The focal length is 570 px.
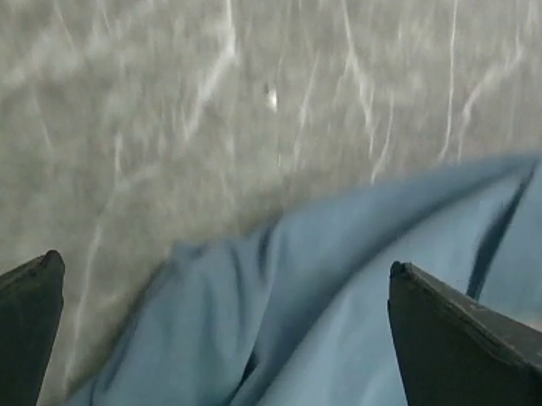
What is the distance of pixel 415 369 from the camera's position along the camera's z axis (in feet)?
0.42

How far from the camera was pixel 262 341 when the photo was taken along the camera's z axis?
0.28 meters

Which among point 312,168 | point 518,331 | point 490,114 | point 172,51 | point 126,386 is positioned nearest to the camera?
point 518,331

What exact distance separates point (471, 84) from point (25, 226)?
41.5 cm

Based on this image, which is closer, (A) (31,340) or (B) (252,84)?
(A) (31,340)

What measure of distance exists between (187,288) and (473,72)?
14.87 inches

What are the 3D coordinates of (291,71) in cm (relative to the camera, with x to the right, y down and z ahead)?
(1.3, -8.5, 36.7)

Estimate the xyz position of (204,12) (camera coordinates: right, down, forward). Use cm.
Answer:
(-3.8, -11.0, 32.4)

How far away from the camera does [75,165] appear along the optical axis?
0.27 metres

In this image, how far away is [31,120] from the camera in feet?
0.83

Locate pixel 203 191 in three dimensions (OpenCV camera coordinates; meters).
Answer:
(-0.038, -0.006, 0.314)

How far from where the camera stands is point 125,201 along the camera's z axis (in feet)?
0.92

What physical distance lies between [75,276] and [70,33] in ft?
0.38

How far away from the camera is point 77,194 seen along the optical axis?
265 mm

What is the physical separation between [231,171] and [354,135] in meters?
0.12

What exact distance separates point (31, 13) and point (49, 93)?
0.123ft

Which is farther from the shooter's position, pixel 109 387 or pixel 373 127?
pixel 373 127

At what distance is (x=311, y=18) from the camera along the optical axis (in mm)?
384

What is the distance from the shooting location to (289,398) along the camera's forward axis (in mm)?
263

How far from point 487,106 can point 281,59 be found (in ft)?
0.86

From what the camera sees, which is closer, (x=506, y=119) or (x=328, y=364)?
(x=328, y=364)

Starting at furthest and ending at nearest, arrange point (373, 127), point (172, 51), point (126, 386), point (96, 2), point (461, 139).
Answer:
1. point (461, 139)
2. point (373, 127)
3. point (172, 51)
4. point (96, 2)
5. point (126, 386)

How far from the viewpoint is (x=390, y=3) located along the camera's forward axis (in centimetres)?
44.7
